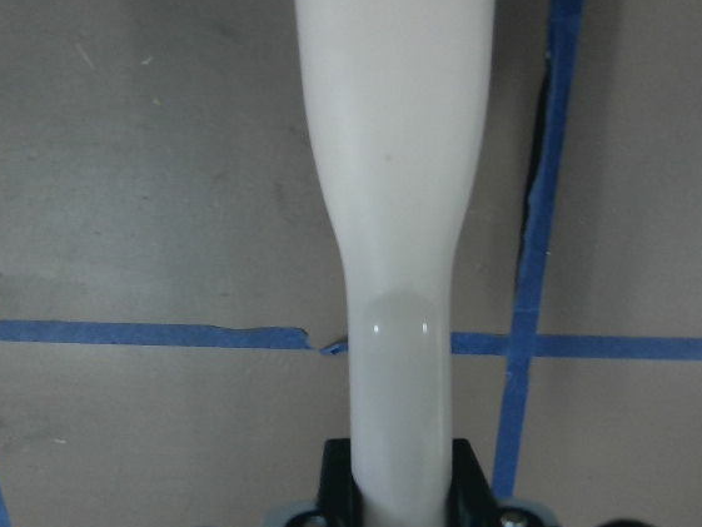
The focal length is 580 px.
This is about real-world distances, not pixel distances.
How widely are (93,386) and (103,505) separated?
0.067 metres

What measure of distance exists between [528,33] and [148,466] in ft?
0.771

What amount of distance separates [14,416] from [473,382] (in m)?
0.201

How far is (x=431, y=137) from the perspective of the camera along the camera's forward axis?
0.412 feet

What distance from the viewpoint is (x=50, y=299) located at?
0.233 m

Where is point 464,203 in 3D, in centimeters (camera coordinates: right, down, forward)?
(2.7, -1.4, 13.6)

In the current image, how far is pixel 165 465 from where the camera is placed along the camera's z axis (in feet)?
0.858

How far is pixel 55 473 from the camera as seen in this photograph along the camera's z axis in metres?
0.268

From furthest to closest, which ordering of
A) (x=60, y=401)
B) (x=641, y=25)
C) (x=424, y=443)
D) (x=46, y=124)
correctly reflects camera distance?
(x=60, y=401) > (x=46, y=124) > (x=641, y=25) > (x=424, y=443)

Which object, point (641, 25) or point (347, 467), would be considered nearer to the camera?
point (347, 467)

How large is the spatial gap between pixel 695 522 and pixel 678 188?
15.7 centimetres

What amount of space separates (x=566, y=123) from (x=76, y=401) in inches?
8.87

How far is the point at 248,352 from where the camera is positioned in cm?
23.6

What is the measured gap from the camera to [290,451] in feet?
0.833

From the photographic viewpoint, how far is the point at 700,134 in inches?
7.57

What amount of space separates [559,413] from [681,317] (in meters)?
0.060

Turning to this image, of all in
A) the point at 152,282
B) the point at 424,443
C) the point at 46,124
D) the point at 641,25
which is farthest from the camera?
the point at 152,282

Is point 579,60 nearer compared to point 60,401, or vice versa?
point 579,60

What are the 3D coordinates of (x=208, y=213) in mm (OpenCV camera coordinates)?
(-53, -18, 214)

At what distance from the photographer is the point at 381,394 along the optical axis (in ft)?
0.434

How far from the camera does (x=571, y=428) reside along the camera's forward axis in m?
0.240

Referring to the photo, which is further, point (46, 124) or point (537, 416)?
point (537, 416)

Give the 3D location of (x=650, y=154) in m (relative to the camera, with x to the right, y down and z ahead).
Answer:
(0.101, -0.037, 0.196)
